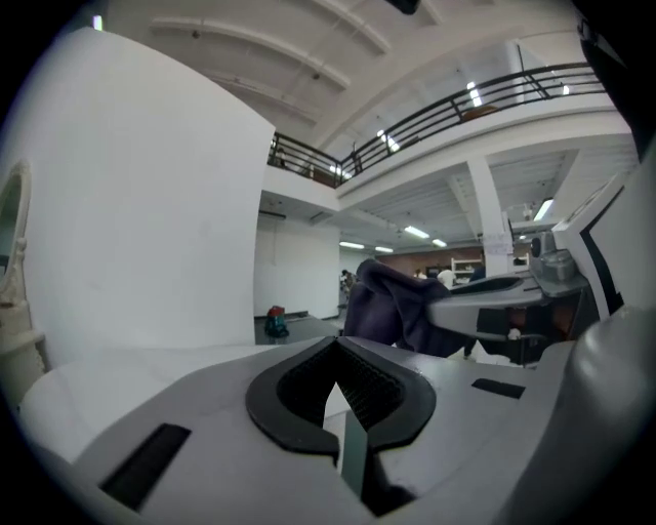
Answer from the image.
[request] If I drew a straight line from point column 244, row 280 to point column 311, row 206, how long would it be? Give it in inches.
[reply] Roughly 93.6 inches in a straight line.
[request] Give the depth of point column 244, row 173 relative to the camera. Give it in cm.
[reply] Estimated at 67.0 centimeters.
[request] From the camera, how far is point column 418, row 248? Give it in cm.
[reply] 562.8 centimeters or so.
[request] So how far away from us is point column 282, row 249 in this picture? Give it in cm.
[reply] It's roughly 349.2 centimeters from the lens.
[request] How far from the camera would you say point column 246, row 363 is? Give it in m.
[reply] That's 0.066 meters.
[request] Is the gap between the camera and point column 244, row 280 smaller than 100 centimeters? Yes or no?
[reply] yes
